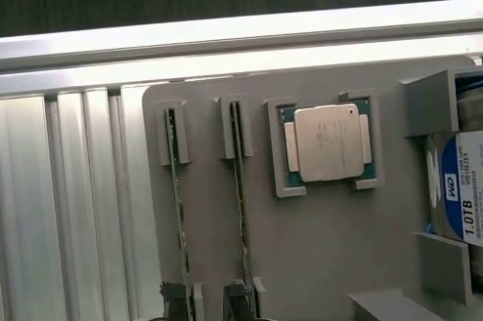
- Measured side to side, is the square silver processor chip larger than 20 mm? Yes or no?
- Yes
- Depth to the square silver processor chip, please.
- 222 mm
